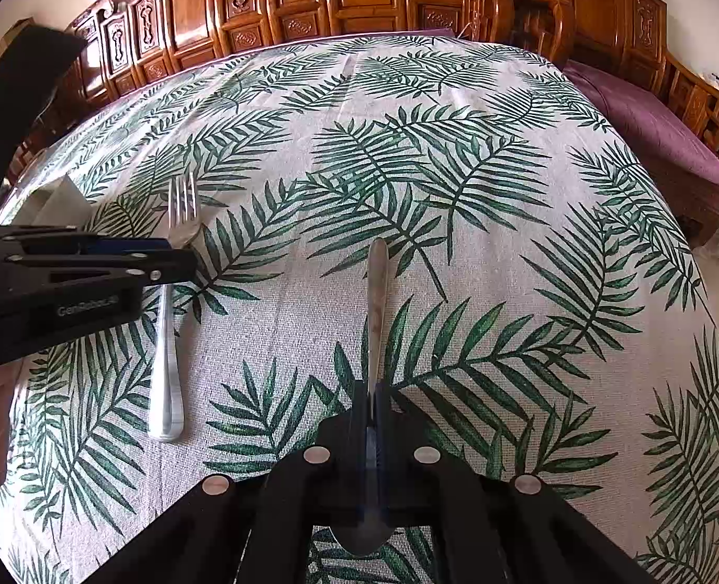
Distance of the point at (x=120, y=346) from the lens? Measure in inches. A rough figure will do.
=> 6
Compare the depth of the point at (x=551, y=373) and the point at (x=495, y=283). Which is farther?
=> point at (x=495, y=283)
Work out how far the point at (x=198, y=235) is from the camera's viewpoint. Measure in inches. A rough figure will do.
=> 7
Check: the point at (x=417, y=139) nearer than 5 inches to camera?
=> no
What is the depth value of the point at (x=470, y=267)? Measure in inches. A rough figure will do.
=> 6
